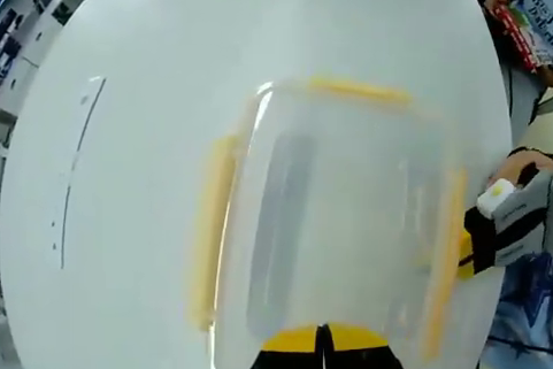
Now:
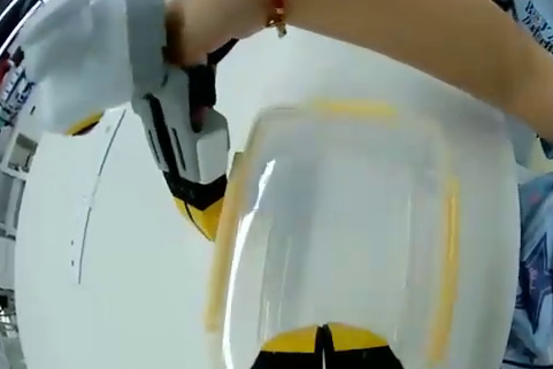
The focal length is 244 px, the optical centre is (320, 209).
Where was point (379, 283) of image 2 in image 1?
[375, 276]
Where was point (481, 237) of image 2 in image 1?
hidden
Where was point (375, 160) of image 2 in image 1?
[376, 147]
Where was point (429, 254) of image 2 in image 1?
[426, 249]
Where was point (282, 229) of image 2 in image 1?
[276, 218]
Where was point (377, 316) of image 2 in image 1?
[372, 309]
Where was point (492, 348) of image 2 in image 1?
[479, 341]
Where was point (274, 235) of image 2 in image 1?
[267, 224]
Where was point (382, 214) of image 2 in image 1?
[381, 206]
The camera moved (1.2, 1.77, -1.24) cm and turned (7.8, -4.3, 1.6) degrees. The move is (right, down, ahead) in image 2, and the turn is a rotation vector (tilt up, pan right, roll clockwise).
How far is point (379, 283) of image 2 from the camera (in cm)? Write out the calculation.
Match in image 1: (375, 276)
Lens distortion: small
Corrected for the turn = (375, 276) rotated by (-7.8, 4.3, -1.6) degrees = (400, 313)
Shift in y = 313 - 283 = 30 px
Pixels from centre = 313 - 209 = 104 px
Depth = (focal length * move down - pixels from centre * move ahead) / shift = (244 * 1.77 - 104 * (-1.24)) / 30 = (431.88 - (-128.96)) / 30 = 560.84 / 30 = 18.7 cm
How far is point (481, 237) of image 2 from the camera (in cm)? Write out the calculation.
Match in image 1: hidden, so can't triangulate
Depth ~ 19.1 cm
